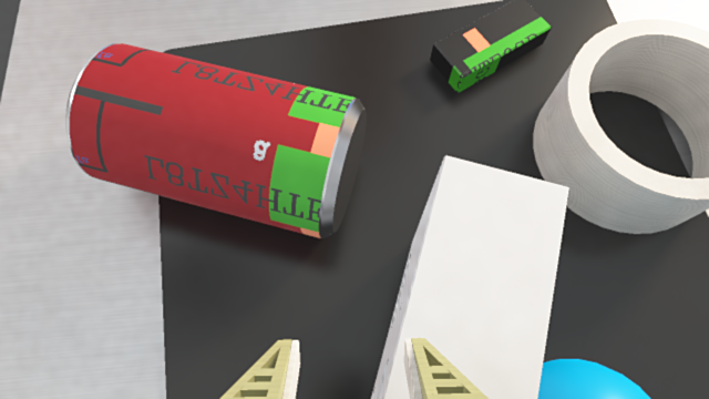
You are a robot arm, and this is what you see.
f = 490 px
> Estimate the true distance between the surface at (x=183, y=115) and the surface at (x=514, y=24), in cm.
19.0 cm
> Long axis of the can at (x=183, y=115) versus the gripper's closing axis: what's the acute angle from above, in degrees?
16°
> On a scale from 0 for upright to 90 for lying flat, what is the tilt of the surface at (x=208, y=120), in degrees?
77°
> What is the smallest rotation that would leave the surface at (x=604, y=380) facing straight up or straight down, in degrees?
49°
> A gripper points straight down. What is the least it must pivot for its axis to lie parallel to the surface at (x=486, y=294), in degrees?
90°
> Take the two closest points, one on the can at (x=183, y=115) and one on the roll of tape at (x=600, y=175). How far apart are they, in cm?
9.2 cm
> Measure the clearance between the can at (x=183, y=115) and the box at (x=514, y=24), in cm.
6.5 cm
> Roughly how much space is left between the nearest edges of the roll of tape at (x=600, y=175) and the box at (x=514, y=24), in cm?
3.0 cm
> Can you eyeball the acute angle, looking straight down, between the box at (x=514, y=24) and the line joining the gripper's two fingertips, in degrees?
32°
